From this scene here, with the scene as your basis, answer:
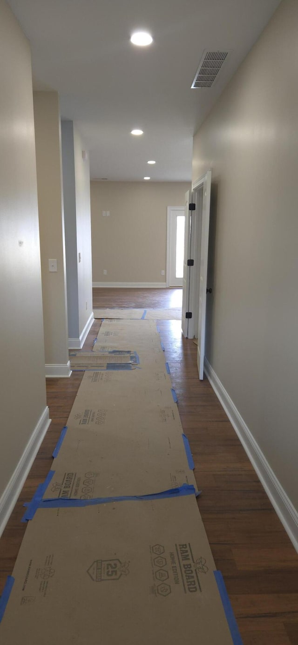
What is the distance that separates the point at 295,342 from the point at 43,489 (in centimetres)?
154

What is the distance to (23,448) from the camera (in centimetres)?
244

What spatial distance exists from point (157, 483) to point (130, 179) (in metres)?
8.17

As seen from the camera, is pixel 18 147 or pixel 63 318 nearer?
pixel 18 147

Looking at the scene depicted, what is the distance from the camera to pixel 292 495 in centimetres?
198

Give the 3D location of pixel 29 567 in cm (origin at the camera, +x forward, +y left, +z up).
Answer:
(175, 51, -103)

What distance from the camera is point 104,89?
3.46 m

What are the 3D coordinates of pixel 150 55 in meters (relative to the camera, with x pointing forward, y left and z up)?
(2.82, -0.01, 1.81)

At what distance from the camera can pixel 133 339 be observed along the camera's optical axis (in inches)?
216

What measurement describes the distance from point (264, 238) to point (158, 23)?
1393 mm

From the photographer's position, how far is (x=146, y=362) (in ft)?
14.8

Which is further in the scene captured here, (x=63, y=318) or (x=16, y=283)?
(x=63, y=318)

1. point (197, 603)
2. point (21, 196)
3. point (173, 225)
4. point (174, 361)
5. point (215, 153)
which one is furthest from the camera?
point (173, 225)

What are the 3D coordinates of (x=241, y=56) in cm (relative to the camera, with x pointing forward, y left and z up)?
(284, -63, 182)

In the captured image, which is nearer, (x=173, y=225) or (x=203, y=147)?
(x=203, y=147)

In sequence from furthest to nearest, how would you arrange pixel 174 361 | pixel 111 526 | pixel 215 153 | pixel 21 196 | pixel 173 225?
pixel 173 225, pixel 174 361, pixel 215 153, pixel 21 196, pixel 111 526

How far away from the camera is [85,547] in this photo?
6.10ft

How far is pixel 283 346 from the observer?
6.89ft

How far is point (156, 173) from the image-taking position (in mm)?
8359

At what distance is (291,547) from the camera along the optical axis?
1.91 m

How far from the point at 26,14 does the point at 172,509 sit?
278cm

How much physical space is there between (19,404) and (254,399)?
1.42 metres

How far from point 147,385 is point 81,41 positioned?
2.68 m
